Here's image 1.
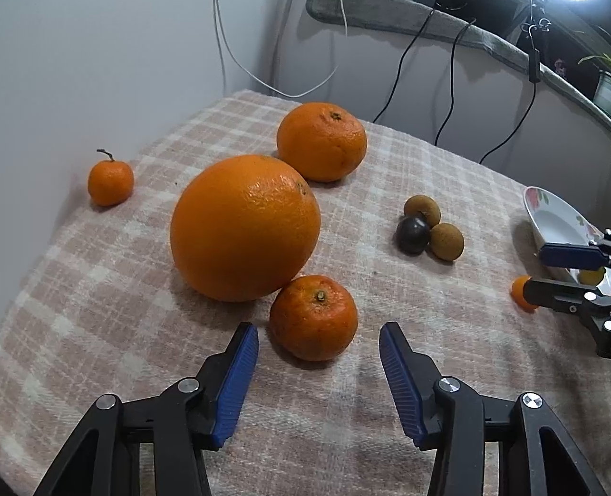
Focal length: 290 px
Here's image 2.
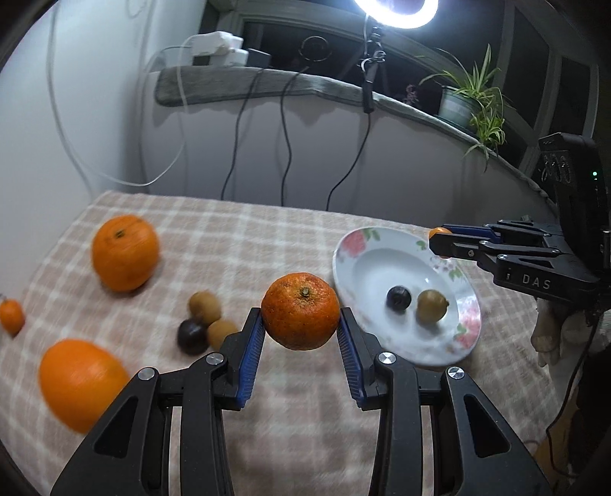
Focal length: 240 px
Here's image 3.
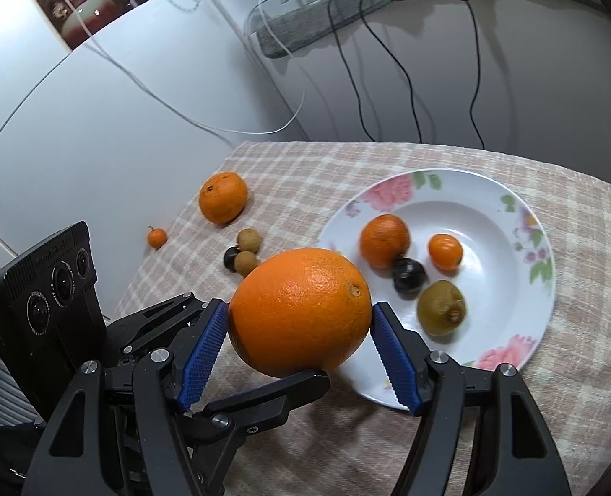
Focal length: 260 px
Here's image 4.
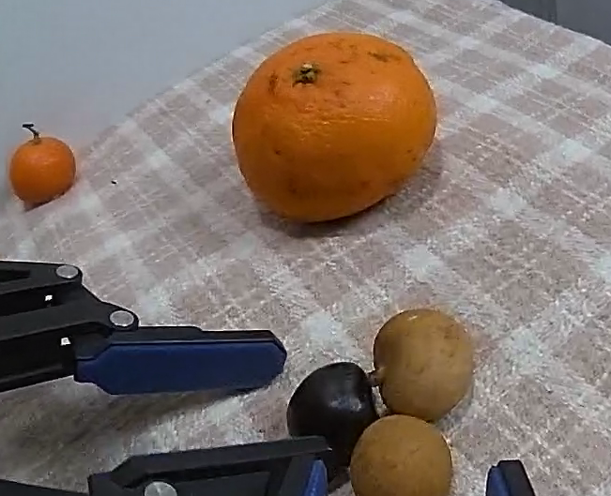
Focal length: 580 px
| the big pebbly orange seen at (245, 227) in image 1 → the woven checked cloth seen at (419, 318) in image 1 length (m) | 0.111 |
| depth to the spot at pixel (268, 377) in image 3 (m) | 0.188 |
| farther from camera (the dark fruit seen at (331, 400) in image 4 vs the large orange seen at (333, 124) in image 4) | large orange |
